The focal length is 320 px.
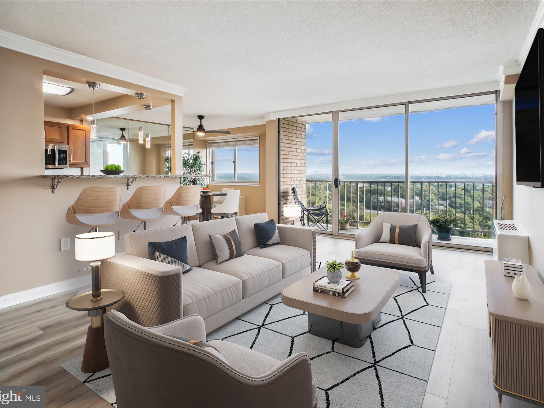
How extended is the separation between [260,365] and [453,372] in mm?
1324

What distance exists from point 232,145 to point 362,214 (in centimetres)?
389

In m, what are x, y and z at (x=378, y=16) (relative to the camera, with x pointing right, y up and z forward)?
(0.94, 1.65, 2.76)

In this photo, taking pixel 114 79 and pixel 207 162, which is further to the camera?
pixel 207 162

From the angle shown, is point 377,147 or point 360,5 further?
point 377,147

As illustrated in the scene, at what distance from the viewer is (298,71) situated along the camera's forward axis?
4.18 metres

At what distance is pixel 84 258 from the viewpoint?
6.87ft

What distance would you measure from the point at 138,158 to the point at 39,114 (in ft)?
12.2

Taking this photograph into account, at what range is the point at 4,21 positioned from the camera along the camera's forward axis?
2.93 meters

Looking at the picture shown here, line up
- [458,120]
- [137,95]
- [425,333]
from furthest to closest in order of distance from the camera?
[458,120] > [137,95] > [425,333]

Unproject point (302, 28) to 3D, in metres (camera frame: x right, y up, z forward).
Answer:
(0.30, 1.66, 2.98)

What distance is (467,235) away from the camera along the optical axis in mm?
5753

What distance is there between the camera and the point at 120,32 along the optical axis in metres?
3.11

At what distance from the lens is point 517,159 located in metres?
2.81

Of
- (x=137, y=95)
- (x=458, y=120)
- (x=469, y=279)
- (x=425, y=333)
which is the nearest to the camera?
(x=425, y=333)

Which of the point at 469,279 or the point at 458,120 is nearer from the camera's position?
the point at 469,279

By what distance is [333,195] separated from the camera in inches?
244

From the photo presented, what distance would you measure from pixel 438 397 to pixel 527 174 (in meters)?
1.75

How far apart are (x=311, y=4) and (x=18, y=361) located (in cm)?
336

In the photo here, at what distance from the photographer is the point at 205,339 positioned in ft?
5.77

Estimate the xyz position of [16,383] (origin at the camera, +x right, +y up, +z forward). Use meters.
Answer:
(-1.51, -1.06, 1.94)

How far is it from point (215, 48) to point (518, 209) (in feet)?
13.7

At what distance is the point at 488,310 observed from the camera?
1651 millimetres
